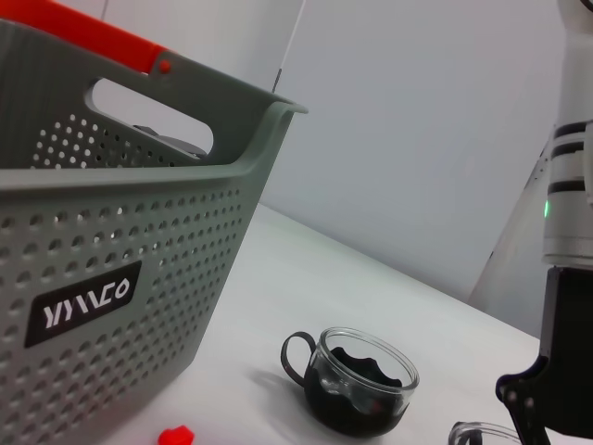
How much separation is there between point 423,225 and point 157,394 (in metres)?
0.579

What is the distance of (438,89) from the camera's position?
80.6 centimetres

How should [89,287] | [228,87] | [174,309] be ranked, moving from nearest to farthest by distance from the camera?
[89,287] < [174,309] < [228,87]

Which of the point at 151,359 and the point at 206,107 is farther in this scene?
the point at 206,107

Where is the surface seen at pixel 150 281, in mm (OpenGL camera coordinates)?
(-65, -26, -261)

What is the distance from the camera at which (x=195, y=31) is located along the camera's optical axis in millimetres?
637

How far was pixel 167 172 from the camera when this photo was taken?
224mm

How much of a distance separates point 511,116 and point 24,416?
2.406ft

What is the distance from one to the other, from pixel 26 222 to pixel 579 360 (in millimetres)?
217

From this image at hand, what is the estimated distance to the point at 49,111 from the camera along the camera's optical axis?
0.433m

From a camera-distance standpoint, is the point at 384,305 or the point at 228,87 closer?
the point at 228,87

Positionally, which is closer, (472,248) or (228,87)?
(228,87)

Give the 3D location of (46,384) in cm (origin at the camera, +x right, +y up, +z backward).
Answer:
(-9.4, -6.1, -22.1)

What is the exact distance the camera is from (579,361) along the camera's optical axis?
0.773 feet

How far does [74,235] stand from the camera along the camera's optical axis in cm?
19.6

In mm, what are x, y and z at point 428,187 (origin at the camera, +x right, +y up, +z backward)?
(203, 57, -830)

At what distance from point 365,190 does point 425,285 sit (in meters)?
0.167

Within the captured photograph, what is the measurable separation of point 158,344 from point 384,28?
0.650 meters

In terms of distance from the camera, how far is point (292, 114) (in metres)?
0.324

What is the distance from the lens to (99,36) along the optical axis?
0.418 meters

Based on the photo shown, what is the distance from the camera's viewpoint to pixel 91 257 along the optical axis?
21.0 centimetres

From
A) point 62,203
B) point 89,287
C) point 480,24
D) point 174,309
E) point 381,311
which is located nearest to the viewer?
point 62,203

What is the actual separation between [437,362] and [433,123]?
0.383 meters
